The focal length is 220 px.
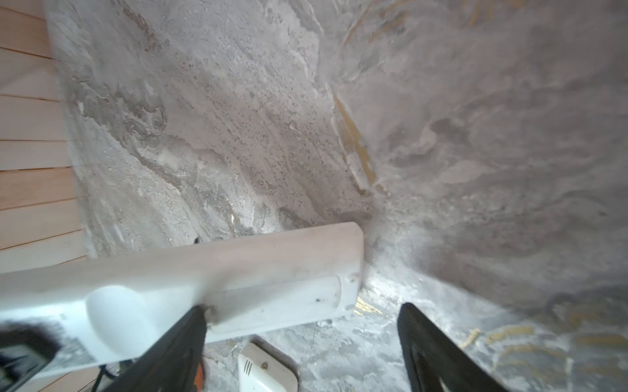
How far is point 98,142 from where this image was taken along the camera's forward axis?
30.3 cm

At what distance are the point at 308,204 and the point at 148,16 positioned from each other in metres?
0.21

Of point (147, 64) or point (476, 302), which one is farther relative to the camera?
point (147, 64)

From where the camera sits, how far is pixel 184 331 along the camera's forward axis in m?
0.08

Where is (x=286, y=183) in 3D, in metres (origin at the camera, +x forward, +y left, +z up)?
(0.144, 0.009, 0.006)

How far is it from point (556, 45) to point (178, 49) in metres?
0.22

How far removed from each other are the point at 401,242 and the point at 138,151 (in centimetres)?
27.6

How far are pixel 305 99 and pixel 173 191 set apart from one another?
0.17 metres

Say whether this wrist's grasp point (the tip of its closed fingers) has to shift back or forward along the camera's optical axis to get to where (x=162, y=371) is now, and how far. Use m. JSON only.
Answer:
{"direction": "back", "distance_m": 0.030}

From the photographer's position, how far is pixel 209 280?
8.9cm

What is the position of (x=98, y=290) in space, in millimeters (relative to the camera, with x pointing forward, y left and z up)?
(82, 76, -34)

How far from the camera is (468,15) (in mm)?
84

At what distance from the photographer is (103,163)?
0.31m

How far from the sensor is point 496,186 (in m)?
0.09

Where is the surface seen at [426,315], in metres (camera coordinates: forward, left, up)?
(0.111, -0.064, -0.058)

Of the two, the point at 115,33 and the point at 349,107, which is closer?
the point at 349,107

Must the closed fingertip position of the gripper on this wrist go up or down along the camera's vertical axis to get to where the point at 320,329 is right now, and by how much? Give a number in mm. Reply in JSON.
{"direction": "down", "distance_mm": 38}

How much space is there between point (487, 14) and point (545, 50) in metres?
0.02

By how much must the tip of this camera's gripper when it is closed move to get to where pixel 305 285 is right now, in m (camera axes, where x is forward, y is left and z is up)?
(0.004, -0.003, 0.012)

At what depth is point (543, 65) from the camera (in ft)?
0.25

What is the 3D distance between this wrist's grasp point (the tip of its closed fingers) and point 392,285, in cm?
5.6

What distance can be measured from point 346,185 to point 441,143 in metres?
0.05

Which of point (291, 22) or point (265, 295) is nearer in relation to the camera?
point (265, 295)

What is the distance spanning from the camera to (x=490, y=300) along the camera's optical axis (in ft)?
0.31

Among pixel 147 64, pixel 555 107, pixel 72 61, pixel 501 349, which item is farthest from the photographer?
pixel 72 61

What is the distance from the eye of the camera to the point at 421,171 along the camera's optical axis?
0.10 metres

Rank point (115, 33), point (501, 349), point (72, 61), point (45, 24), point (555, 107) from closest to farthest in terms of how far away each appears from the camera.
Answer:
point (555, 107), point (501, 349), point (115, 33), point (72, 61), point (45, 24)
